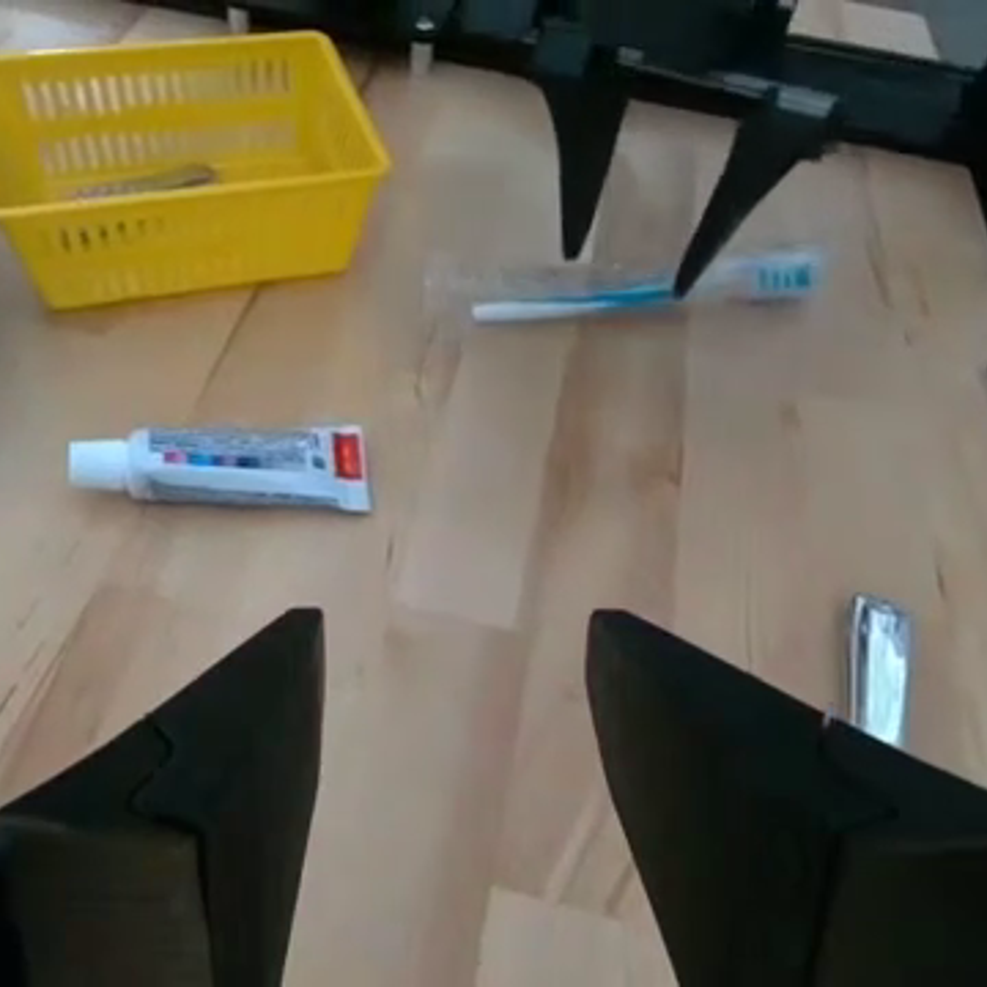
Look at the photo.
| the white toothpaste tube located at (237, 467) length | 99 millimetres |
| camera range to the toothbrush located at (777, 275) | 388 millimetres |
| which farther the yellow bin or the white toothpaste tube located at (237, 467) | The yellow bin |
| the white toothpaste tube located at (237, 467) width across | 26 millimetres |
